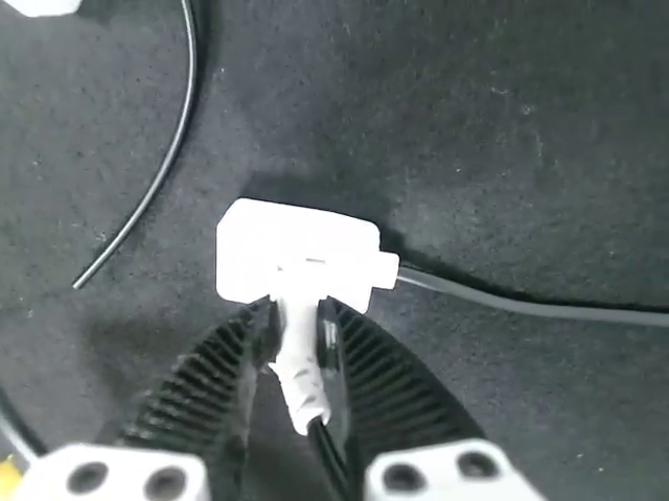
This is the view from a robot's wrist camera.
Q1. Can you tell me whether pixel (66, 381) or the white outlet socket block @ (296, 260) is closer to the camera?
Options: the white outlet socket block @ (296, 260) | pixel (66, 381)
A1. the white outlet socket block @ (296, 260)

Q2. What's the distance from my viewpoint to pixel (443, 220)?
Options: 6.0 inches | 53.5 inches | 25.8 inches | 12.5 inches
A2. 6.0 inches

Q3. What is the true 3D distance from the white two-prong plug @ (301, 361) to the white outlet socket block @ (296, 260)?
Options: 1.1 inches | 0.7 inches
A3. 1.1 inches

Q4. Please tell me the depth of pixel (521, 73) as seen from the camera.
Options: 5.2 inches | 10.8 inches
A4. 5.2 inches

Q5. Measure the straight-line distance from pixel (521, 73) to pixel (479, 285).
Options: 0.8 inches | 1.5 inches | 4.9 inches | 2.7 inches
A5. 2.7 inches

